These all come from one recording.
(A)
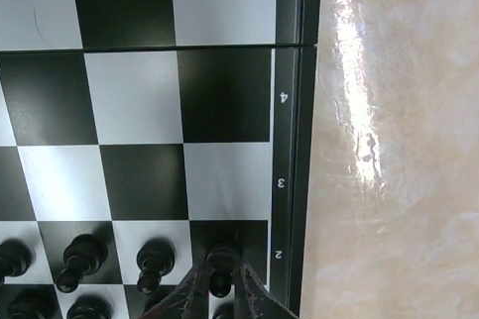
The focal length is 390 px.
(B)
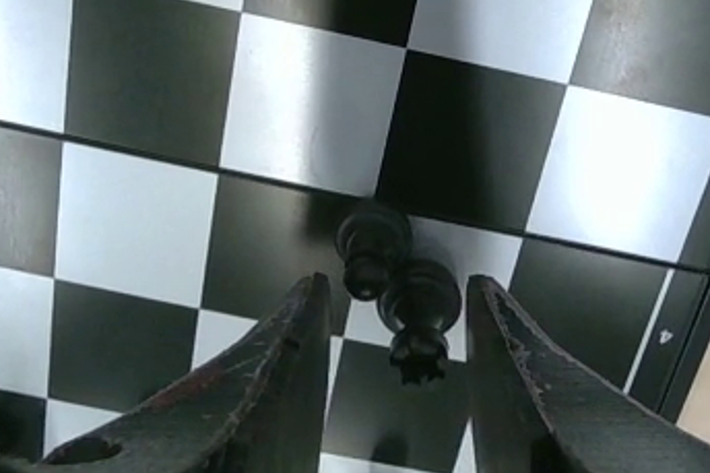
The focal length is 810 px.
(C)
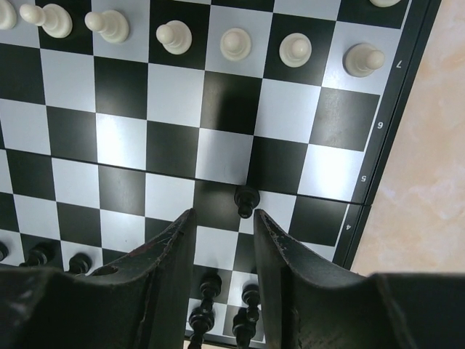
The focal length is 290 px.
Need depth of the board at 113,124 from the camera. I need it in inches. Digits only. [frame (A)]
5.5
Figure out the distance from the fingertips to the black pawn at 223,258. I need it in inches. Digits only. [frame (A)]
0.3
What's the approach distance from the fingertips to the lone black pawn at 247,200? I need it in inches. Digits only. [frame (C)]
0.6
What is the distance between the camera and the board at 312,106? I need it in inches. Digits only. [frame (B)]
6.2
